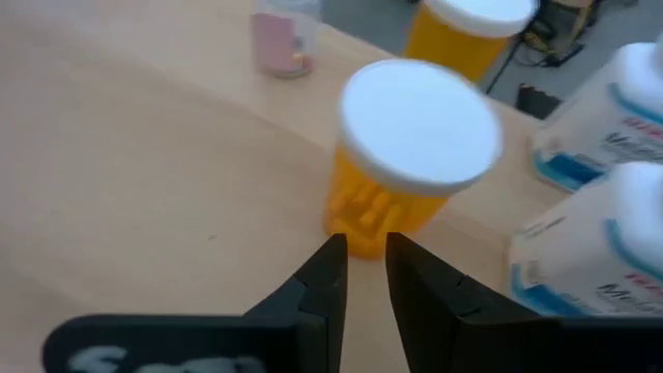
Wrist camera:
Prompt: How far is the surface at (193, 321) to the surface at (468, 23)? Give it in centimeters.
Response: 13.4 cm.

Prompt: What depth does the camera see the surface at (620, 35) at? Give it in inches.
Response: 86.9 in.

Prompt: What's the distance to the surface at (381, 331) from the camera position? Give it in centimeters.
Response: 12.5 cm.

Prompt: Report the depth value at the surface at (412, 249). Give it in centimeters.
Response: 9.1 cm.

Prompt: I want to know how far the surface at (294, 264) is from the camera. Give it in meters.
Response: 0.132 m.

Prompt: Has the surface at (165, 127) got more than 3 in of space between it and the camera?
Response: Yes.

